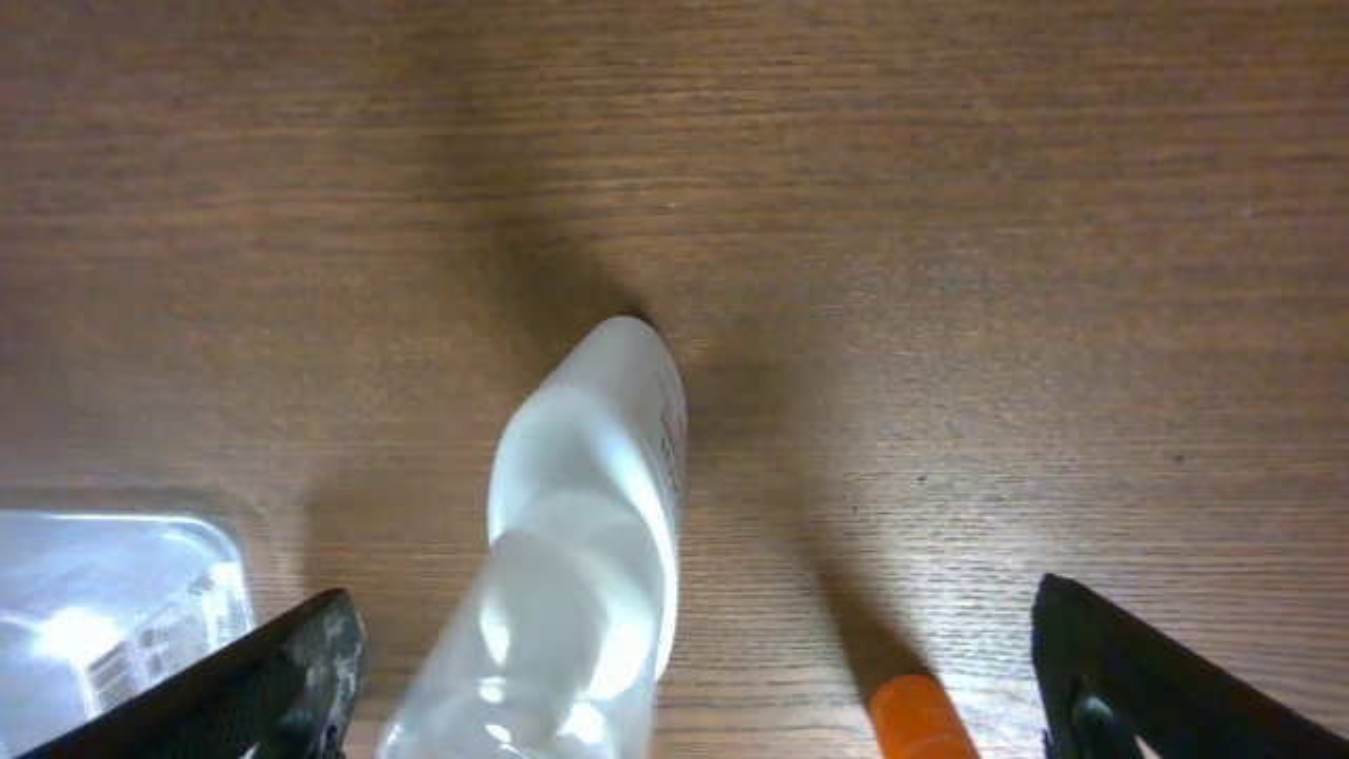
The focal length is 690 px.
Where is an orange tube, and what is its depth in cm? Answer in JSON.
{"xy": [920, 728], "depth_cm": 20.8}
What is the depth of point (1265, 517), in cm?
21.0
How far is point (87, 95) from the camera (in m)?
0.196
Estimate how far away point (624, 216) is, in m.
0.197
